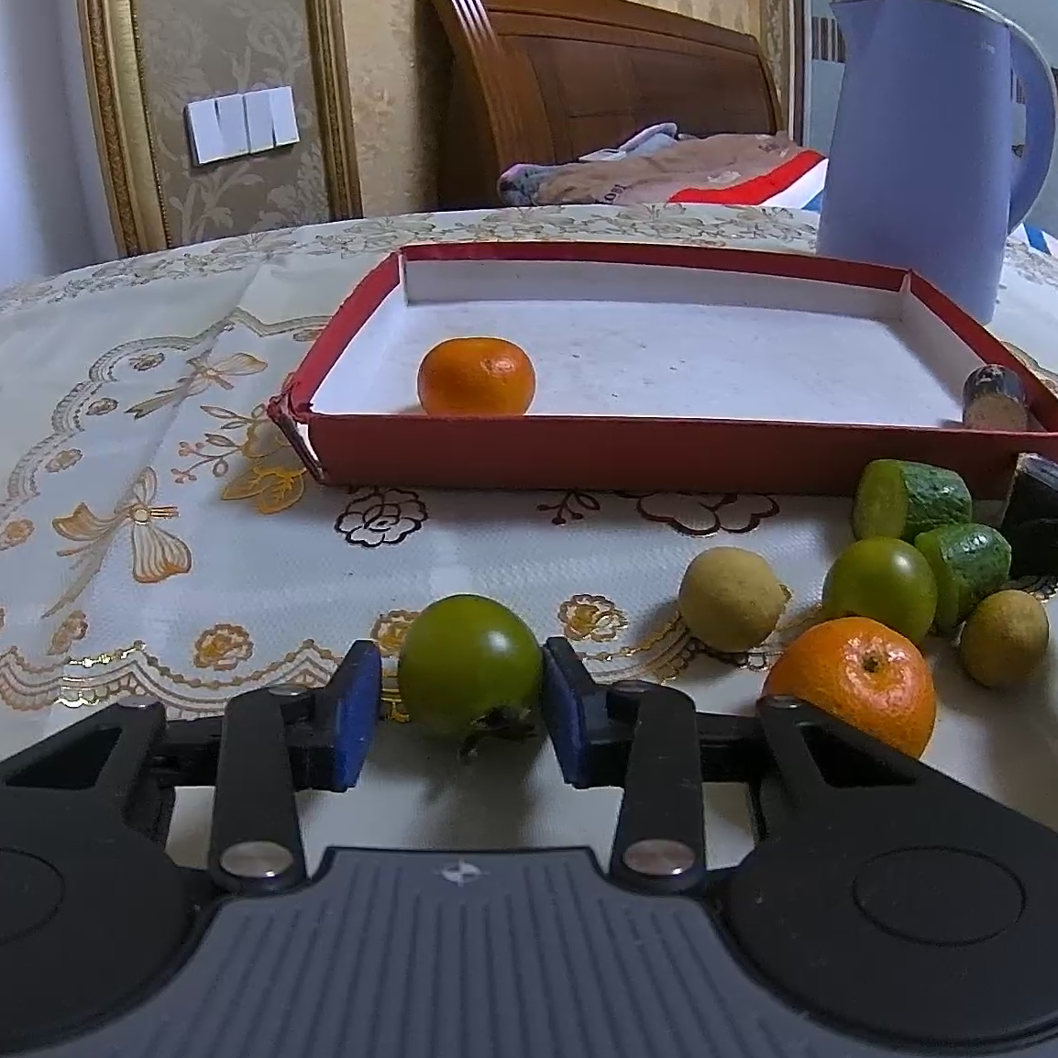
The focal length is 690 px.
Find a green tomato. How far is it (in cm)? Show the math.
Location: (468, 658)
Edges: (400, 689), (531, 632)
Size in the image = sqrt((531 - 400)**2 + (689 - 632)**2) = 143 px
True size ~ 3.0 cm
Depth = focal length * true size / size in the image = 690 * 3.0 / 143 = 14.5 cm
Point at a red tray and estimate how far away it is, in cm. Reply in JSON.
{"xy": [687, 369], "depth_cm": 30.8}
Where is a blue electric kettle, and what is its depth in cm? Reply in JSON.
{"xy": [926, 191], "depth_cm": 34.0}
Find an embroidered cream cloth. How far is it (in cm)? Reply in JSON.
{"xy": [35, 505], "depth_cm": 24.9}
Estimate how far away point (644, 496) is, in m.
0.234
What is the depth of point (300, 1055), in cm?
3.6
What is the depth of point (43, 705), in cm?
16.6
